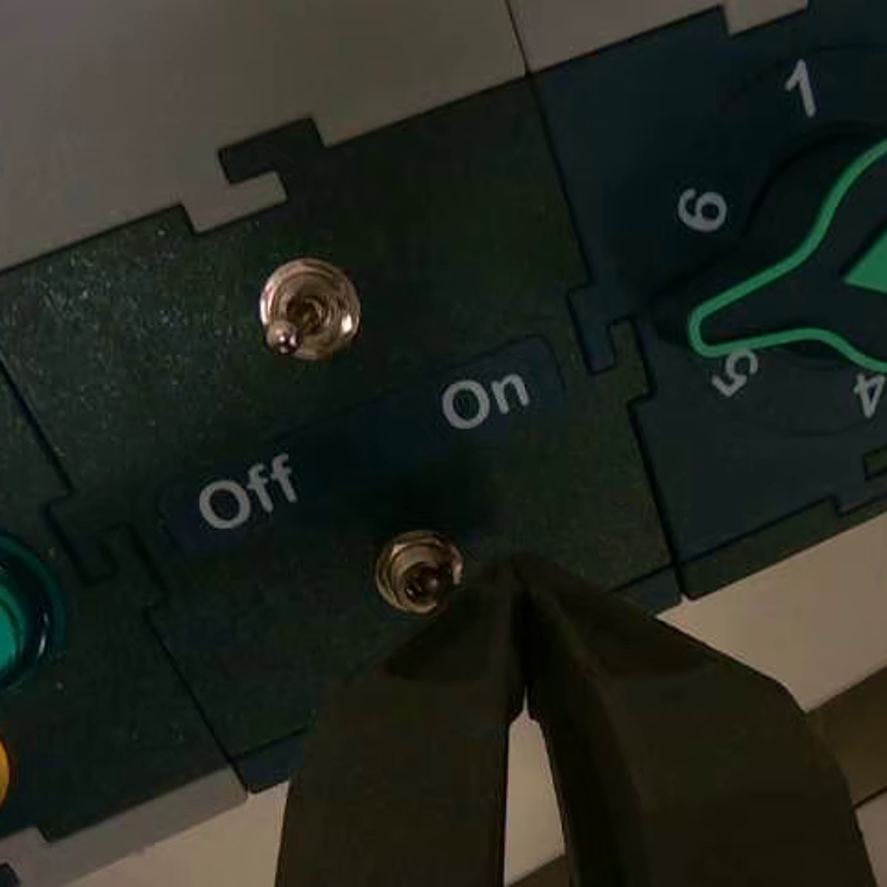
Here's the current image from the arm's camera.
Relative to the camera, the silvery collar sits at a depth of 13.9 cm.
A grasp on the silvery collar requires a jaw opening of about 1.7 cm.
From the viewpoint of this photo, the bottom switch is 15.5 cm away.
The scene depth at the green knob is 13.8 cm.
The estimated distance from the green knob at [865, 278] to the bottom switch at [418, 571] is 9.6 cm.
